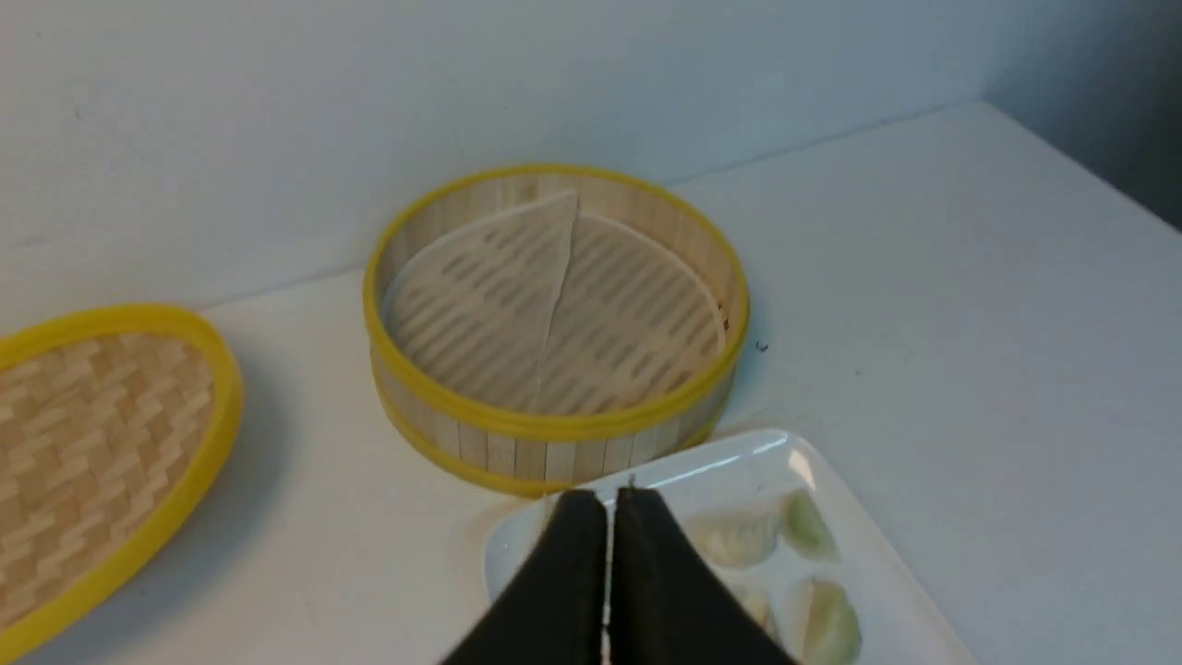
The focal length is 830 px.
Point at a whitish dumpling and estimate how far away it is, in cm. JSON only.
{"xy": [732, 541], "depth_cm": 49.0}
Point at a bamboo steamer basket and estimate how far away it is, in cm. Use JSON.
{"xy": [556, 294], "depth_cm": 60.3}
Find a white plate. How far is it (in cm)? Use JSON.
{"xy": [736, 472], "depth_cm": 53.4}
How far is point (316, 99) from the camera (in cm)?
54.1
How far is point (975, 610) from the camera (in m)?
0.49
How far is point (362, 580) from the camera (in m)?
0.47
